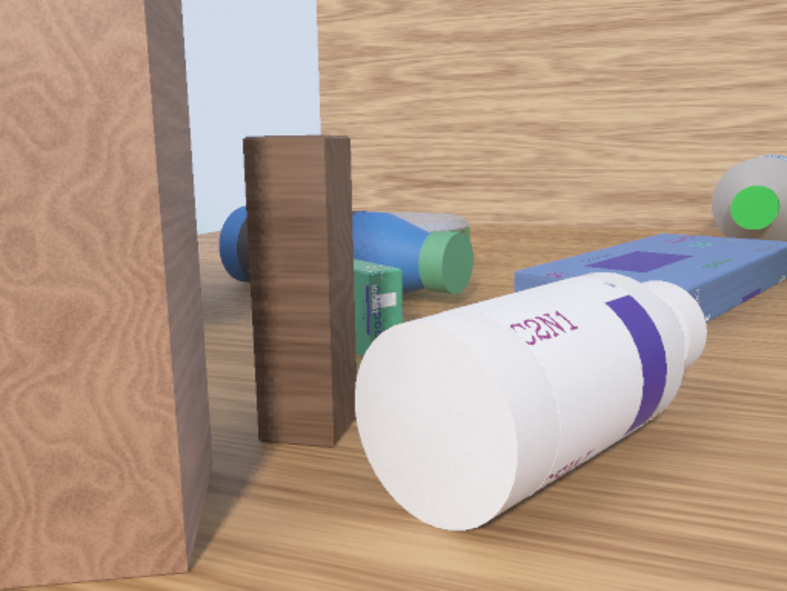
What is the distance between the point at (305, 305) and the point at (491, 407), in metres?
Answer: 0.068
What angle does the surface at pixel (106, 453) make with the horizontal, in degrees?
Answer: 90
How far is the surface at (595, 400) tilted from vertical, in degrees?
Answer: 7
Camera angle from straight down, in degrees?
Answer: 79
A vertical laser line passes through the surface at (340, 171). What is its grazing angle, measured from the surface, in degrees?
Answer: 0
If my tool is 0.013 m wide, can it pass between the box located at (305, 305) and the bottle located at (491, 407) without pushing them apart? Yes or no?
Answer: yes
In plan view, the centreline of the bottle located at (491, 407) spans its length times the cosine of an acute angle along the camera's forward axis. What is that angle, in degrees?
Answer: 44
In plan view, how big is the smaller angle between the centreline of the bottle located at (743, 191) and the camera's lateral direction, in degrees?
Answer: 60
